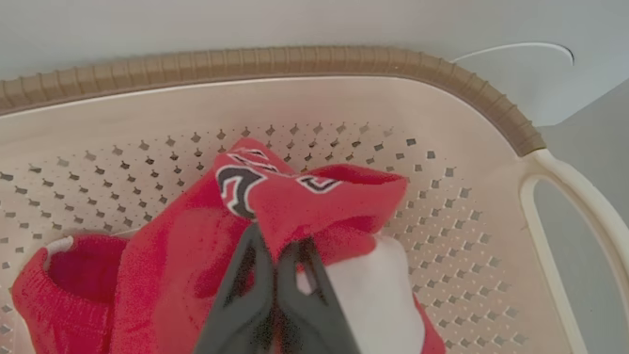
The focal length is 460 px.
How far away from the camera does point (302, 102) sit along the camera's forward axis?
22.3 cm

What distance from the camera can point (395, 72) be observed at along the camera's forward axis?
220 mm

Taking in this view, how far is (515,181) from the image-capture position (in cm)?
22.1

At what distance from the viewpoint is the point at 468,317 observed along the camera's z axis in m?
0.248

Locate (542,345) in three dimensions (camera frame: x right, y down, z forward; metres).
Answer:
(0.104, 0.077, 0.210)

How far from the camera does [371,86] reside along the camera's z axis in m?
0.224

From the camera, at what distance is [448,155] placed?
0.805 ft

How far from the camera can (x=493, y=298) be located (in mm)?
236

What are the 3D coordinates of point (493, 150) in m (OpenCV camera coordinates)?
(0.087, -0.013, 0.226)

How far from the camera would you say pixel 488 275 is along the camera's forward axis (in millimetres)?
240

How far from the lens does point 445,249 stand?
10.35 inches
